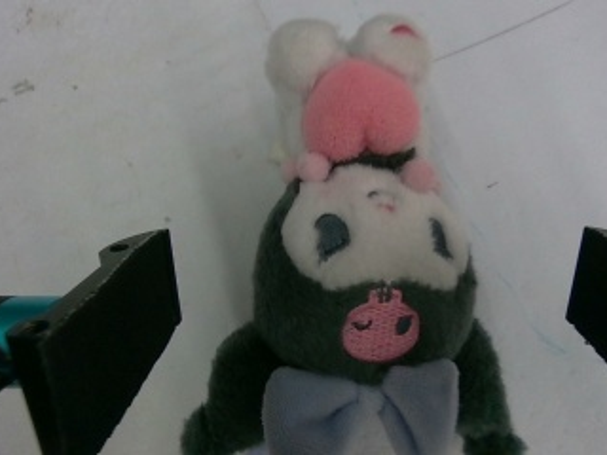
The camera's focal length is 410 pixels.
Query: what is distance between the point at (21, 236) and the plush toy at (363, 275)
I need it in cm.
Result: 13.5
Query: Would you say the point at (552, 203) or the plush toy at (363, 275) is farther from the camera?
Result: point at (552, 203)
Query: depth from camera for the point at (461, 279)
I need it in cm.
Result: 9.9
